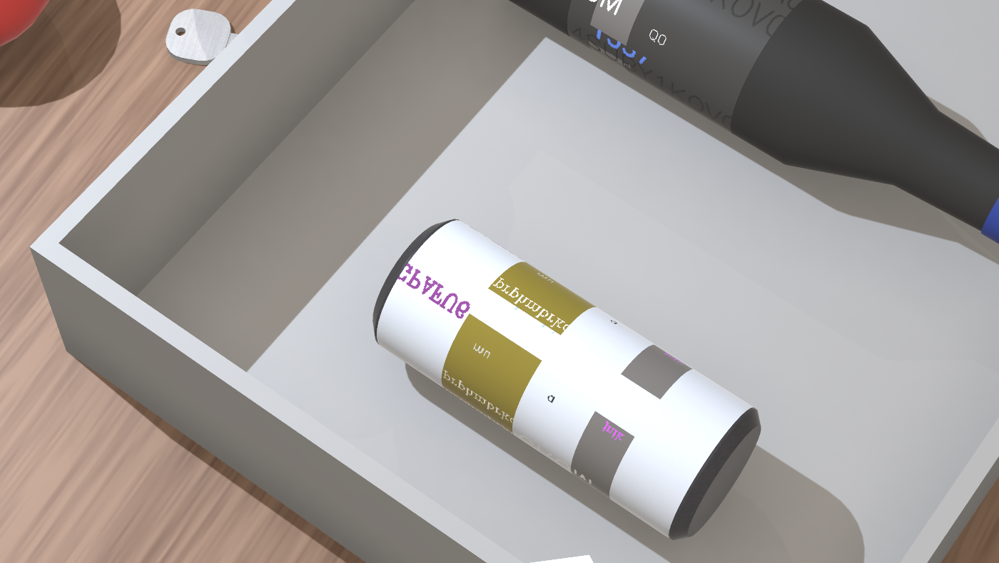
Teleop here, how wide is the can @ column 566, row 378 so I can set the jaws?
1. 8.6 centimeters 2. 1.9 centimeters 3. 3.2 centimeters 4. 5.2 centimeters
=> 4.
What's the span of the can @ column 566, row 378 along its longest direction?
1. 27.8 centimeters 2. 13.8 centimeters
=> 2.
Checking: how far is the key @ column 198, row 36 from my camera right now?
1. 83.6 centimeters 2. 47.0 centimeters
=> 1.
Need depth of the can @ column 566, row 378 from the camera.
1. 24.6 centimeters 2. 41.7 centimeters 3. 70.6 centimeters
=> 3.
